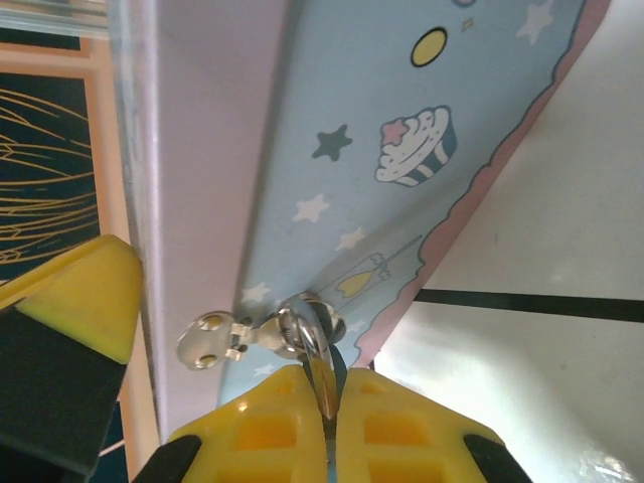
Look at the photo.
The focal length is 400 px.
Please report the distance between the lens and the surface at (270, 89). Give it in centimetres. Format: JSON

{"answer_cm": 6.0}

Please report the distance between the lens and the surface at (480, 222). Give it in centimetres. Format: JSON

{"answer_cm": 9.9}

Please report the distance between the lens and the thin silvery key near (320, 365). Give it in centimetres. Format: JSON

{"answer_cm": 8.6}

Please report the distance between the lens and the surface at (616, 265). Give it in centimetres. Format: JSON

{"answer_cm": 7.1}

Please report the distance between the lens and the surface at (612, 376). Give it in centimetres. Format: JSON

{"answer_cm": 7.4}

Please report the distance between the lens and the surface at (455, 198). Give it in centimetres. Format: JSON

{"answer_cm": 9.5}

